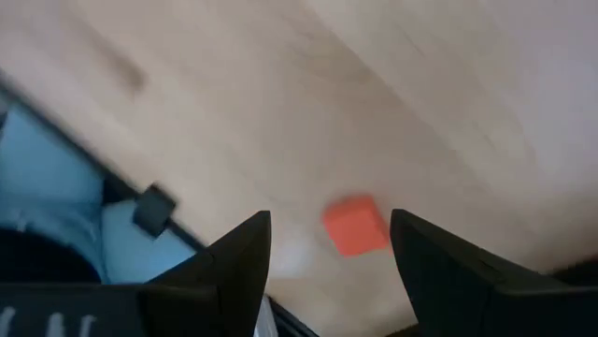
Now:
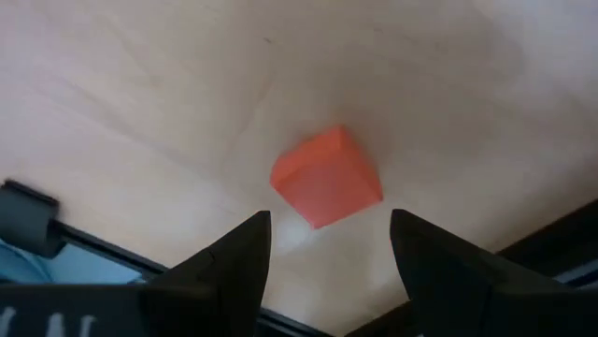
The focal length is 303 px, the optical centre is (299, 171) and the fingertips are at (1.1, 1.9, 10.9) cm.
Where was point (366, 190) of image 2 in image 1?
[379, 236]
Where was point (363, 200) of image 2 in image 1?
[378, 241]
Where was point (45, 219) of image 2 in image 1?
[165, 214]
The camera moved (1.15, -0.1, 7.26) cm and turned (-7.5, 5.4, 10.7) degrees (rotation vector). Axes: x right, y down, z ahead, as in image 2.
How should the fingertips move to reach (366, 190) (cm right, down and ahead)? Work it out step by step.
Match in image 1: (379, 236)
Lens distortion: small, but the shift is too small to rely on once the turn is undone
Depth ≈ 10.7 cm
Right of the camera = (x − centre x) × depth ÷ focal length = (366 − 299) × 10.7 ÷ 303 = 2.4 cm
Down from the camera = (y − centre y) × depth ÷ focal length = (190 − 171) × 10.7 ÷ 303 = 0.7 cm
From the fingertips = (right, down, depth) − fingertips = (2.4, 0.7, 10.7) − (1.1, 1.9, 10.9) = (1.3, -1.2, -0.2) cm
If I closed now, would that point be between the fingertips? maybe
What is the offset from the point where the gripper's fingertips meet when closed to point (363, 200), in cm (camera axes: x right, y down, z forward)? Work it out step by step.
Match in image 1: (378, 241)
Lens distortion: small, but the shift is too small to rely on once the turn is undone
Depth ≈ 11.0 cm
Right of the camera = (x − centre x) × depth ÷ focal length = (363 − 299) × 11.0 ÷ 303 = 2.3 cm
Down from the camera = (y − centre y) × depth ÷ focal length = (200 − 171) × 11.0 ÷ 303 = 1.1 cm
From the fingertips = (right, down, depth) − fingertips = (2.3, 1.1, 11.0) − (1.1, 1.9, 10.9) = (1.2, -0.8, 0.1) cm
If I closed now, would that point be between the fingertips? yes
